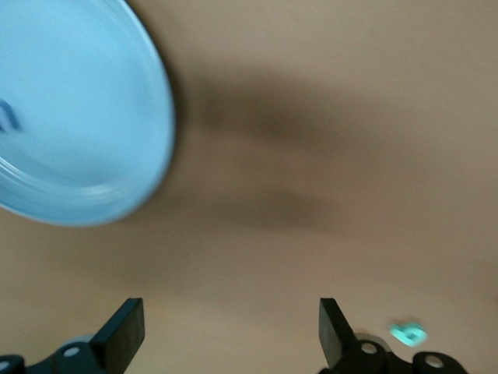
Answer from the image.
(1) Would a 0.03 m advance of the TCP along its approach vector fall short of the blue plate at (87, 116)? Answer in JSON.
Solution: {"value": true}
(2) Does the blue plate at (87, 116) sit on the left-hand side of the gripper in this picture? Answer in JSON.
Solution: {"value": true}
